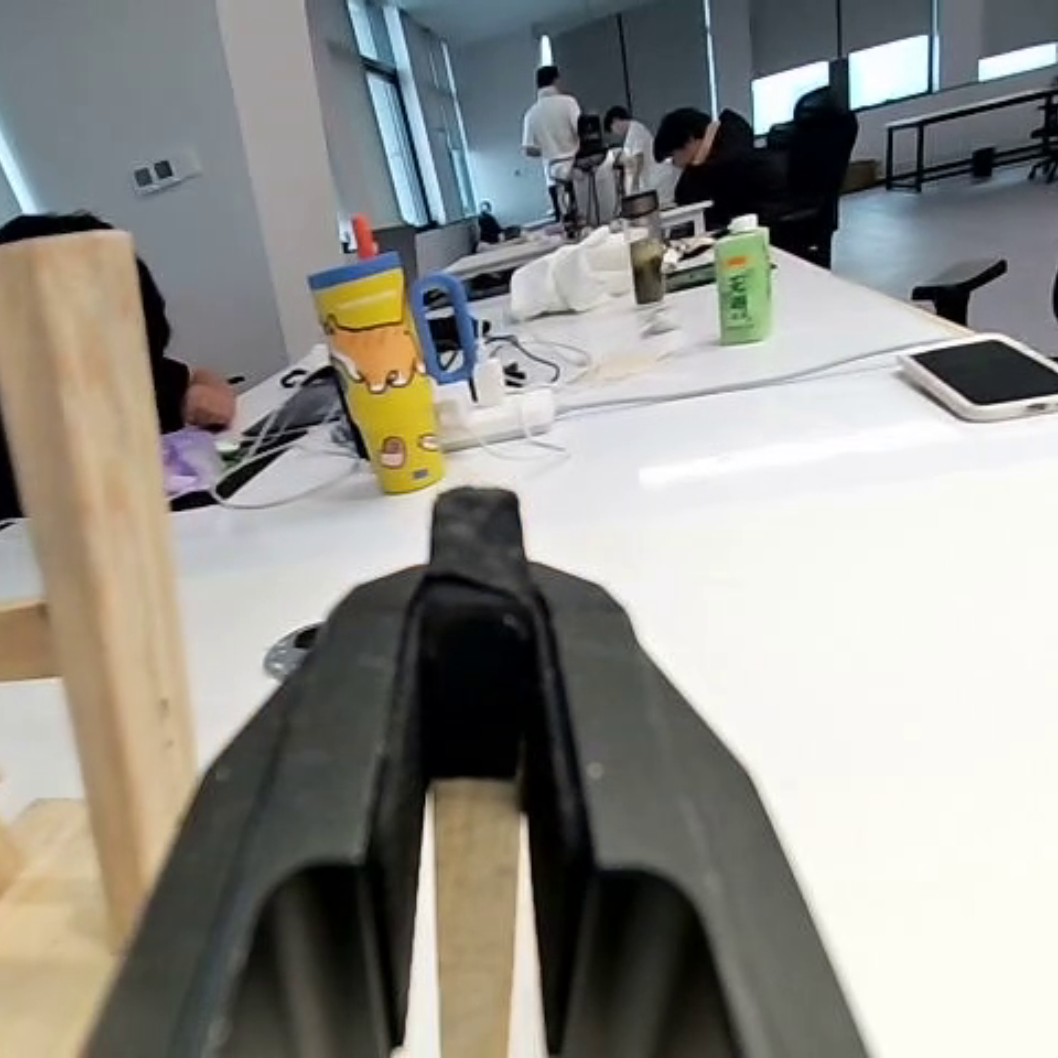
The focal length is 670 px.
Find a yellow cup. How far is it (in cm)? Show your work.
Pixel: (380, 366)
Edge pixels: (353, 266), (416, 491)
Size in the image = √((416 − 353)² + (491 − 266)²) = 234 px
True size ≈ 20.4 cm
Depth = focal length × true size ÷ size in the image = 670 × 20.4 ÷ 234 = 58.4 cm
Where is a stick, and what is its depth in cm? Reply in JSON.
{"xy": [477, 882], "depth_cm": 8.7}
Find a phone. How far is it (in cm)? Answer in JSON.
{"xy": [992, 375], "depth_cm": 51.3}
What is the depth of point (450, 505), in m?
0.094
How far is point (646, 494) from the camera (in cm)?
50.9
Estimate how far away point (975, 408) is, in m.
0.475
